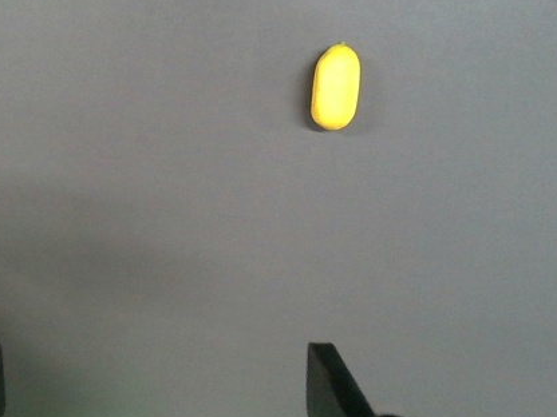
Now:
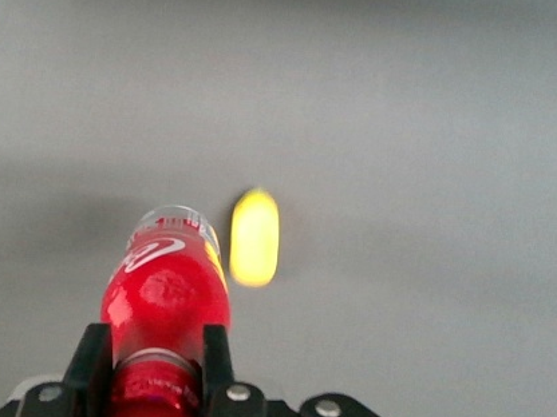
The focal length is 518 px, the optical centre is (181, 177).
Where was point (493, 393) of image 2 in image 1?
[544, 259]
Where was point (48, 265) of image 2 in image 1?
[146, 115]
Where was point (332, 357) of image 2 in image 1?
[397, 215]
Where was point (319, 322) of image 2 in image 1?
[387, 181]
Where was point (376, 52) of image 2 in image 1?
out of view
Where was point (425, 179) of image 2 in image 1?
[496, 49]
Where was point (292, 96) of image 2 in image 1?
out of view
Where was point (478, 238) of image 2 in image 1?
[543, 108]
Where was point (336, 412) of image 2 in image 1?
on the gripper
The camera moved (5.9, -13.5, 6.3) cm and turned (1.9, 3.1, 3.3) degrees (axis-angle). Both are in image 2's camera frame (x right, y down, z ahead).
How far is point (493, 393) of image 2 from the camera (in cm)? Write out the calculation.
Same point in image 1: (544, 259)
Lens distortion: small
Corrected for the turn = (544, 259) rotated by (-1.9, -3.1, -3.3) degrees = (510, 254)
Disparity in y = 254 - 393 = -139 px
Pixels from centre = 254 - 177 = 77 px
Depth = (focal length * move down - pixels from centre * move ahead) / disparity = (518 * (-13.5) - 77 * 6.3) / (-139) = (-6993 - 485.1) / (-139) = -7478.1 / (-139) = 53.8 cm
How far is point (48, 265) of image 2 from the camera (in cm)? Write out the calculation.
Same point in image 1: (146, 115)
Lens distortion: small
Corrected for the turn = (146, 115) rotated by (-1.9, -3.1, -3.3) degrees = (115, 135)
Disparity in y = 135 - 265 = -130 px
Pixels from centre = 135 - 177 = -42 px
Depth = (focal length * move down - pixels from centre * move ahead) / disparity = (518 * (-13.5) - (-42) * 6.3) / (-130) = (-6993 - (-264.6)) / (-130) = -6728.4 / (-130) = 51.8 cm
